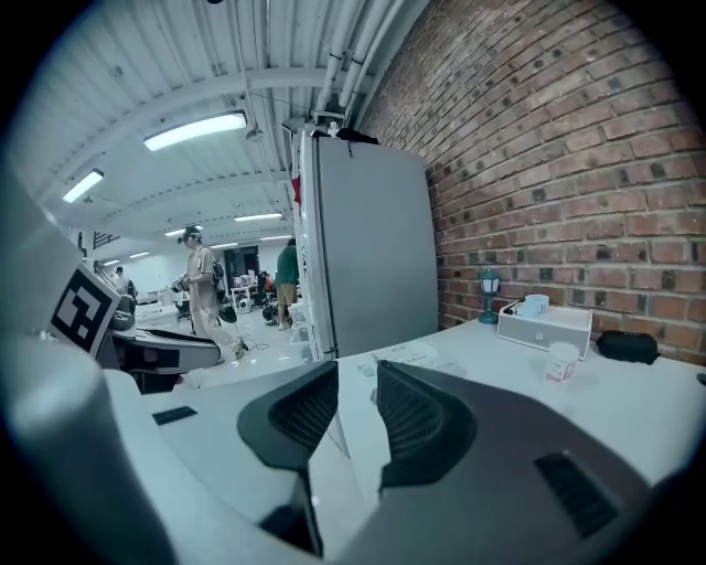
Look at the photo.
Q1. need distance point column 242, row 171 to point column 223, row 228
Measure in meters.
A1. 1.54m

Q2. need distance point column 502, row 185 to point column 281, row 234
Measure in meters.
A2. 3.73m

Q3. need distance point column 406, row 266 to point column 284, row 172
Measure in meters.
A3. 3.07m

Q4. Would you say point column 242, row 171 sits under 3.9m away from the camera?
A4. yes

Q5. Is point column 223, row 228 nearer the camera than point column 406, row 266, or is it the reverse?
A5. point column 406, row 266

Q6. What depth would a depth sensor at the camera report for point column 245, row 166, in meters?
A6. 2.17m

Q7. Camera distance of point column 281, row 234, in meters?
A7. 3.40m

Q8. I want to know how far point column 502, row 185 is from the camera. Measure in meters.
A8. 0.42m

